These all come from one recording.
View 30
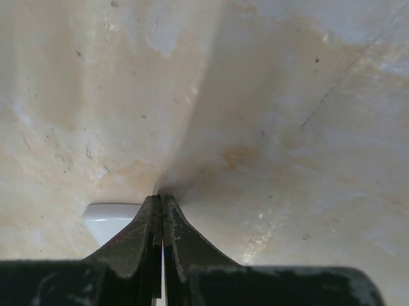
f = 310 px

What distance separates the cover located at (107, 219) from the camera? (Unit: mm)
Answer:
158 mm
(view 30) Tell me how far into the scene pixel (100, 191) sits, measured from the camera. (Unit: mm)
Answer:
158 mm
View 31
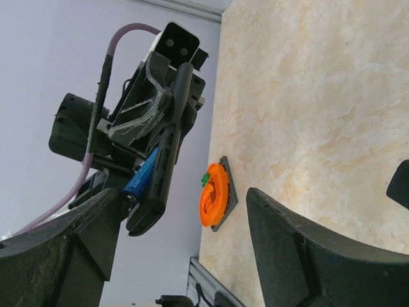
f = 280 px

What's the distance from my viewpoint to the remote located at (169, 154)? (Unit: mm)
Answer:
156 mm
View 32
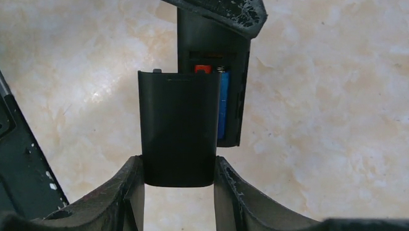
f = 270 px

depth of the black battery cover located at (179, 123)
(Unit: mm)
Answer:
133 mm
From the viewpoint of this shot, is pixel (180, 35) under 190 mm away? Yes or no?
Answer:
Yes
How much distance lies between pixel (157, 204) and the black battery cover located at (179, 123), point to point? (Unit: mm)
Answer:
225 mm
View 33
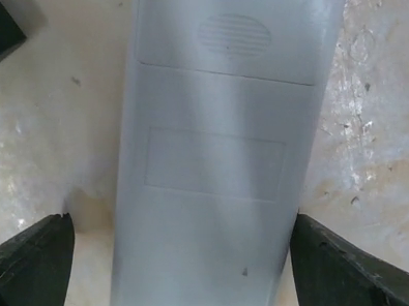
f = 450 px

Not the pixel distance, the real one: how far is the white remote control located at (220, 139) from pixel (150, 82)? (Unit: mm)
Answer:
25 mm
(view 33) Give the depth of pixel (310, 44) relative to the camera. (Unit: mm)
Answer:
115 mm
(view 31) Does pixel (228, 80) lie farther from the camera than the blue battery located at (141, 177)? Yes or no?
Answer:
Yes
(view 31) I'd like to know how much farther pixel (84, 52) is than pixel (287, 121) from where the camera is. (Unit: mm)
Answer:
275 mm
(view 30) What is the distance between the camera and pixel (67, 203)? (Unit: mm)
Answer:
171 mm
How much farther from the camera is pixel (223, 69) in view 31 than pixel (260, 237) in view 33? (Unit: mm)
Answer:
608 mm
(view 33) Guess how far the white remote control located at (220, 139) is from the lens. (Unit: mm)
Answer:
124 mm
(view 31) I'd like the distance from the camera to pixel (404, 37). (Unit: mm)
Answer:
281 mm
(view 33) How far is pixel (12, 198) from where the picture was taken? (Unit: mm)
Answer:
149 mm
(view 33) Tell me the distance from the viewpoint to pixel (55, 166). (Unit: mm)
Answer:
145 mm
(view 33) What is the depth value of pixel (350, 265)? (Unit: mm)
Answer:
98 mm
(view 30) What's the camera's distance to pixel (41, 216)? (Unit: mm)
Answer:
186 mm
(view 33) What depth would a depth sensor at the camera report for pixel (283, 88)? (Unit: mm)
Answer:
119 mm
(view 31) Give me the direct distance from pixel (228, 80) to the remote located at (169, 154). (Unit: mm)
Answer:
585 mm
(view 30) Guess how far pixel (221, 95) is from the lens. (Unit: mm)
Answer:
113 mm
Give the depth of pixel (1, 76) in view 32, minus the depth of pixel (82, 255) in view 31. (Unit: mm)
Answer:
268 mm
